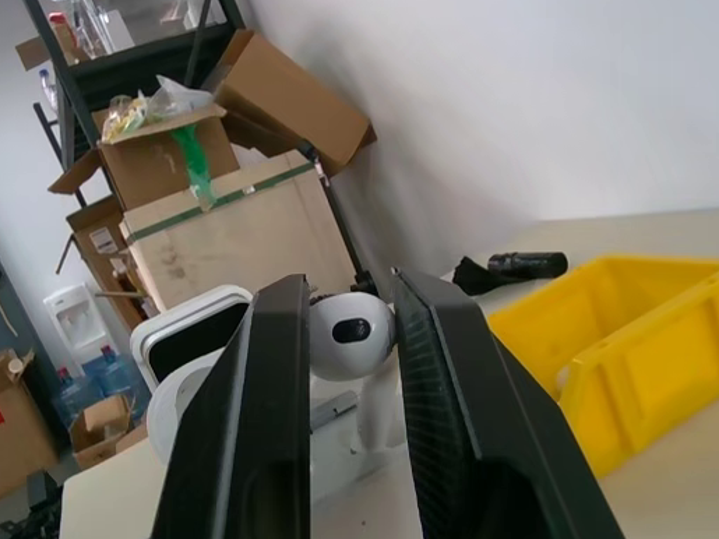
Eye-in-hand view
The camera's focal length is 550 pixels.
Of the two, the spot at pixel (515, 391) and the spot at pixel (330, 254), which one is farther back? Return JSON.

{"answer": "spot at pixel (330, 254)"}

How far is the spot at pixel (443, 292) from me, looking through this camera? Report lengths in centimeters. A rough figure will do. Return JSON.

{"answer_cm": 8}

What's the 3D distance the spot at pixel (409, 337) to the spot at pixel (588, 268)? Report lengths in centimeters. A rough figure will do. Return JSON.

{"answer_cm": 42}

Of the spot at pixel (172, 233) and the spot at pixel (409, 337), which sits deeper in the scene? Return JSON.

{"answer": "spot at pixel (172, 233)"}

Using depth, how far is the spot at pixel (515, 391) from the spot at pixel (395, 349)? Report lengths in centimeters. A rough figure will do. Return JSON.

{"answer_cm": 3}

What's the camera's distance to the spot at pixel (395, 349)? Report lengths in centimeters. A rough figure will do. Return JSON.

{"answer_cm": 10}

